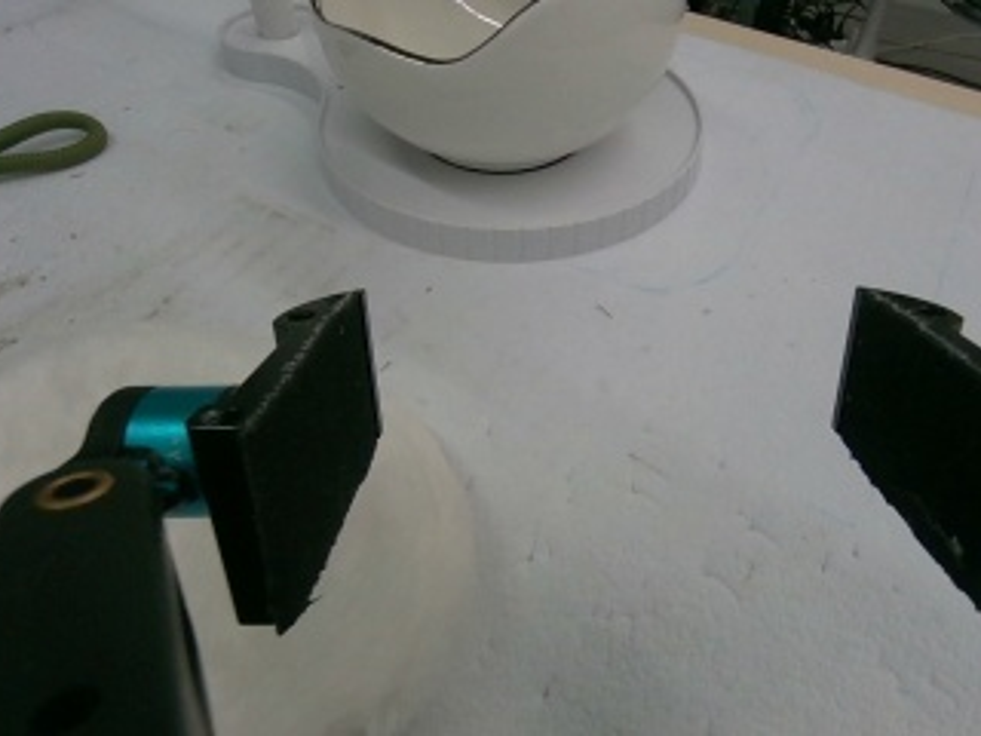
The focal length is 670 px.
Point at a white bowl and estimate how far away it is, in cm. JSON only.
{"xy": [498, 81], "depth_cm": 20.5}
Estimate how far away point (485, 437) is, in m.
0.198
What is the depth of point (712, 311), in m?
0.233
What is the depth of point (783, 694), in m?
0.153
